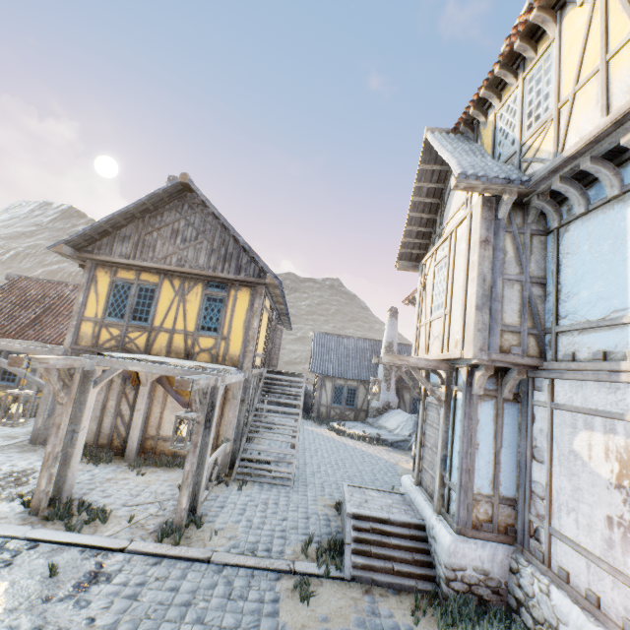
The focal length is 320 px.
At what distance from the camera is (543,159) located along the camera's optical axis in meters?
5.08

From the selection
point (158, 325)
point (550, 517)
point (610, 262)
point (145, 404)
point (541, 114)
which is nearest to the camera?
point (610, 262)

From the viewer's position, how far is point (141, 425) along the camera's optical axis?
30.9 ft

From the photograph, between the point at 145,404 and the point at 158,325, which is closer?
the point at 145,404

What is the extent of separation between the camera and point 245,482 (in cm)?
862

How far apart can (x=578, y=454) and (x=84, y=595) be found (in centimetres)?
710

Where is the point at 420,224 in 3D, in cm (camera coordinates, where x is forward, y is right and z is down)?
(948, 319, -271)

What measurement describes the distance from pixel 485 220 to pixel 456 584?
619 centimetres

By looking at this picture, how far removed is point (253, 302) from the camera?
1045 cm

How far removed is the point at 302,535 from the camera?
6.57 m

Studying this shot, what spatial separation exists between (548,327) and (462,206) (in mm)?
3468

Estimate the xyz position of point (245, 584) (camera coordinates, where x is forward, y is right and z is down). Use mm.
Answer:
(4949, -1090, 4230)

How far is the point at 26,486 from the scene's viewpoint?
6.99 metres

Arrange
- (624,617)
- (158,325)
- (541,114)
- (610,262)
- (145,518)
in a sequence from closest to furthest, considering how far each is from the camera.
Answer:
(624,617) → (610,262) → (541,114) → (145,518) → (158,325)

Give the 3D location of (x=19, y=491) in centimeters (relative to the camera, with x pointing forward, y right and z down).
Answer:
(675, -634, 378)

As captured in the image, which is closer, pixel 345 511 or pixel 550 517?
pixel 550 517

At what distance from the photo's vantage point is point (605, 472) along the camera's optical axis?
13.1ft

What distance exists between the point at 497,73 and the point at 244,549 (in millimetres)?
10449

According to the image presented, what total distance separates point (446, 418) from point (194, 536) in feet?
17.8

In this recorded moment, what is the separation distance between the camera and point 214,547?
227 inches

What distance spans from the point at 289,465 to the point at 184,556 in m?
5.97

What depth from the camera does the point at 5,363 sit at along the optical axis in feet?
32.4
